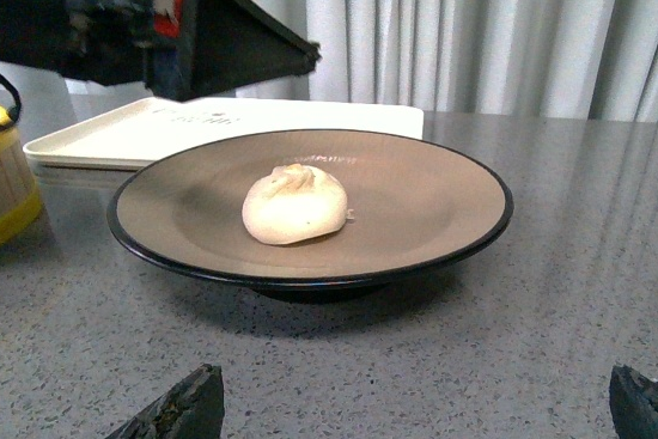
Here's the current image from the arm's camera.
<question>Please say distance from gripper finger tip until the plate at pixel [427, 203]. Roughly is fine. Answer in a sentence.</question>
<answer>Right now, the plate at pixel [427, 203] is 21 centimetres from the gripper tips.</answer>
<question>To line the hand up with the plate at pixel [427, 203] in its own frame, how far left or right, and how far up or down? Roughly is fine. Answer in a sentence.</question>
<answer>The alignment correction needed for the plate at pixel [427, 203] in the gripper's frame is 3 centimetres right and 4 centimetres down.</answer>
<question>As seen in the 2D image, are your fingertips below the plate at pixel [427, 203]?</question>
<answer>Yes.</answer>
